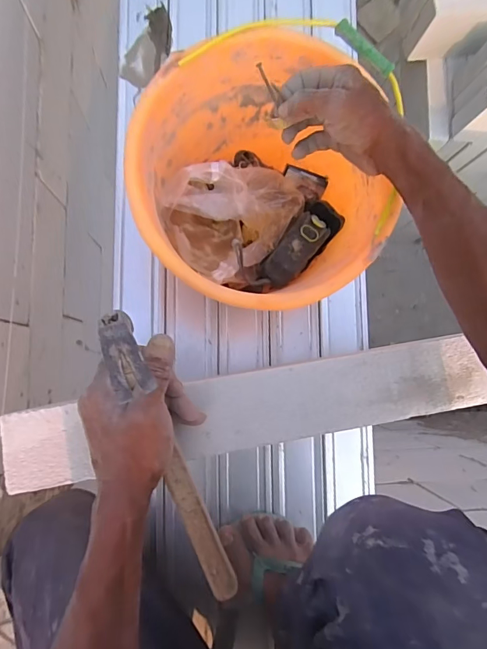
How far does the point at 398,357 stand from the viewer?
433 mm

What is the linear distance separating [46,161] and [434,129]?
1.241m

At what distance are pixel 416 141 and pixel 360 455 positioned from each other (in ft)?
1.424

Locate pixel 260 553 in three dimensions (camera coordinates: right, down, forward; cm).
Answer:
(2.3, 31.0, 55.5)

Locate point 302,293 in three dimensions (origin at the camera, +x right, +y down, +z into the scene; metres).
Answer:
(0.061, -0.032, 0.424)

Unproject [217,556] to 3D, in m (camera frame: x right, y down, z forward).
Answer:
(-0.025, 0.220, 0.389)

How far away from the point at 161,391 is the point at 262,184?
289 millimetres

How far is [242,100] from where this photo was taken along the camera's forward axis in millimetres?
520

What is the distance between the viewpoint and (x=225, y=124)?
21.66 inches

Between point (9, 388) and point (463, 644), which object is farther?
point (9, 388)

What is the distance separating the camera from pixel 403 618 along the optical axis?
0.194 meters

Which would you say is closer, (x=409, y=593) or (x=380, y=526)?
(x=409, y=593)

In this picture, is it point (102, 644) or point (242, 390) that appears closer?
point (102, 644)

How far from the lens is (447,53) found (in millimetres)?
1323

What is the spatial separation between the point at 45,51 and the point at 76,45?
257 mm

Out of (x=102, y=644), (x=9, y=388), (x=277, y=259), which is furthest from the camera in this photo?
(x=9, y=388)

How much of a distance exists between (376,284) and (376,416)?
6.241ft

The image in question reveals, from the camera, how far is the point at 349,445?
0.611 meters

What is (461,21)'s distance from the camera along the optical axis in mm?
1265

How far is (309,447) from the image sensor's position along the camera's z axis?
23.87 inches

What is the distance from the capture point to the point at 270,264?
537mm

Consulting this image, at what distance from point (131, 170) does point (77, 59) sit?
93.5cm

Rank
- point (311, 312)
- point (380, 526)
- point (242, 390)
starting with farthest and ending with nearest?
1. point (311, 312)
2. point (242, 390)
3. point (380, 526)
